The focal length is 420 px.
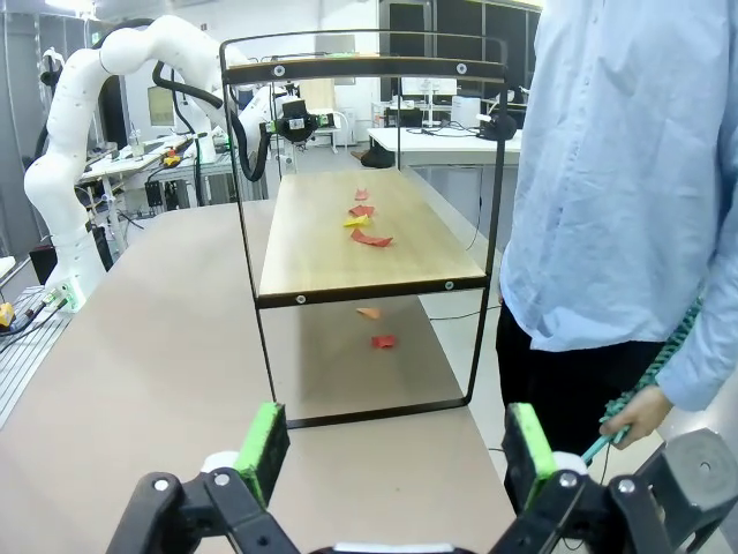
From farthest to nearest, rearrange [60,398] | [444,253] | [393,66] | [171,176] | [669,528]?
[171,176] > [669,528] > [60,398] > [444,253] > [393,66]

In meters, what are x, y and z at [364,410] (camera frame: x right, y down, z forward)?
(-0.003, 0.134, 0.437)

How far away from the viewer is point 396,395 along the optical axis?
1.497 ft

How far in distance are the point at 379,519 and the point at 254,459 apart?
0.265 m

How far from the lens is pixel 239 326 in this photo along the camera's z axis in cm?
57.9

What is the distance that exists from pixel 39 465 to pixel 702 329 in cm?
75.4

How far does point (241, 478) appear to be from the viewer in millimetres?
96

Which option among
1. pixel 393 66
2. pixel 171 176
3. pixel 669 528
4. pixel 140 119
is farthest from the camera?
pixel 140 119

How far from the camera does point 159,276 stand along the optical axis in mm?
726

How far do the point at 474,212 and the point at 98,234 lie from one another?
8.104 ft

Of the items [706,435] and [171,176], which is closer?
[706,435]

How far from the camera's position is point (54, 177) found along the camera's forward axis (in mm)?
709

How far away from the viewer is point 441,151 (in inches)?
69.71

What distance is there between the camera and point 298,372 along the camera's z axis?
0.493 meters

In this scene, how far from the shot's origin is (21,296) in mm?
948

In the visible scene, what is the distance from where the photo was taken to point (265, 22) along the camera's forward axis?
135.32 inches

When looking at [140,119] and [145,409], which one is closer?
[145,409]

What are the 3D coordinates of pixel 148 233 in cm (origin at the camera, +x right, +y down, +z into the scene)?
(-54.6, -13.1, 93.1)

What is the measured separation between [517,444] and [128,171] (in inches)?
99.78

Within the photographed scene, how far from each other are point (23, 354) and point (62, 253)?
26.3 cm

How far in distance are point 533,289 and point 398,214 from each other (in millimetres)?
218

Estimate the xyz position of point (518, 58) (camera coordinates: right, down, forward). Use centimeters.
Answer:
(142.0, -215.7, 335.4)

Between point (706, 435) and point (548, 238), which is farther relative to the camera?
point (706, 435)
